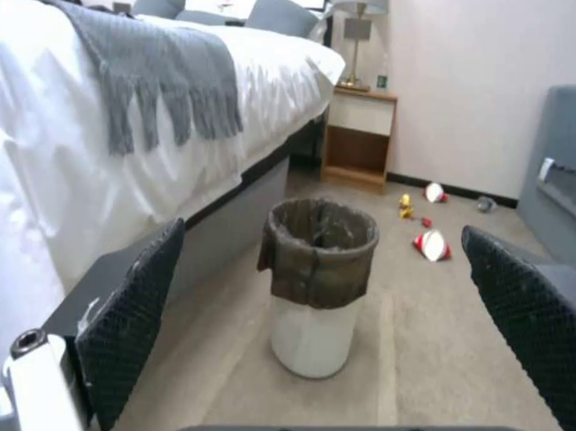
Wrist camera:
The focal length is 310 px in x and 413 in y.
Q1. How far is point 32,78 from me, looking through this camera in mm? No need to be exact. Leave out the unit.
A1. 357

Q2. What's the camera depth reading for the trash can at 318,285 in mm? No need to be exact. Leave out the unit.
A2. 595

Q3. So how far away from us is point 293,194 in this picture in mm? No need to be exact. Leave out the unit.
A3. 1640

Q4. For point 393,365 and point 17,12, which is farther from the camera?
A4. point 393,365

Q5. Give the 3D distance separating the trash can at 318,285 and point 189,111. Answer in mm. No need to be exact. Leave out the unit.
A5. 362

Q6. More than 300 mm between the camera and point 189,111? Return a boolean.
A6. true

